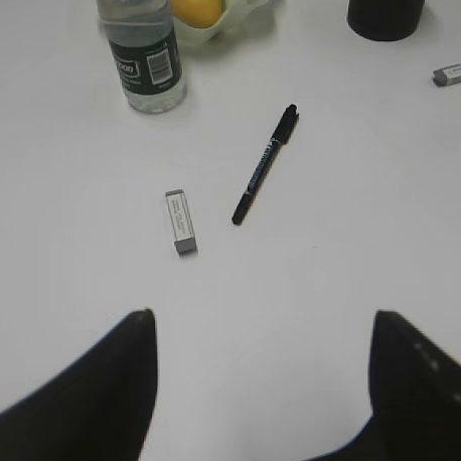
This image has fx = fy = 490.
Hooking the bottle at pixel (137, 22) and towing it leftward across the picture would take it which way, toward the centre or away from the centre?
Away from the centre
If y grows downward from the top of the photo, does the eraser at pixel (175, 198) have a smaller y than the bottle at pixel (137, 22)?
No
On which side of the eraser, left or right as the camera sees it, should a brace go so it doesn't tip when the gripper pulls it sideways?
Right
